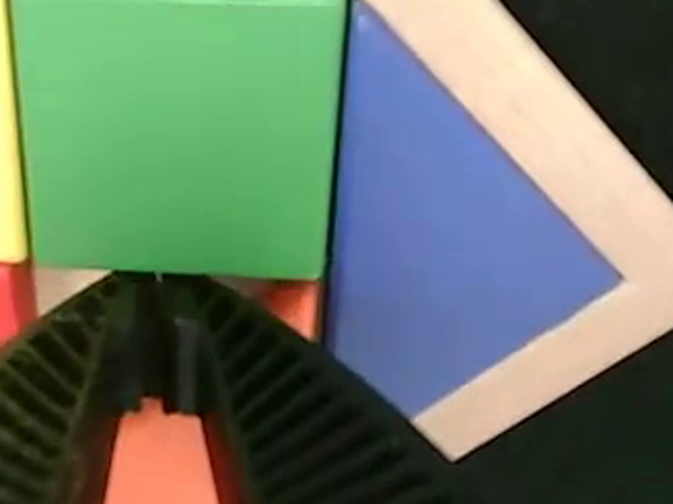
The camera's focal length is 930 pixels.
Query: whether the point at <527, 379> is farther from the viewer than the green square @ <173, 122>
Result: Yes
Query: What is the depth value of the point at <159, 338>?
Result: The camera is separated from the point at <159, 338> by 12.5 centimetres.
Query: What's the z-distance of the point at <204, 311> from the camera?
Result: The picture puts the point at <204, 311> at a depth of 11.9 centimetres.
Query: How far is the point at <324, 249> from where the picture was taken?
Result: The depth of the point at <324, 249> is 12.6 centimetres.
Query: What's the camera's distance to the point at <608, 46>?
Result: The picture puts the point at <608, 46> at a depth of 11.4 centimetres.
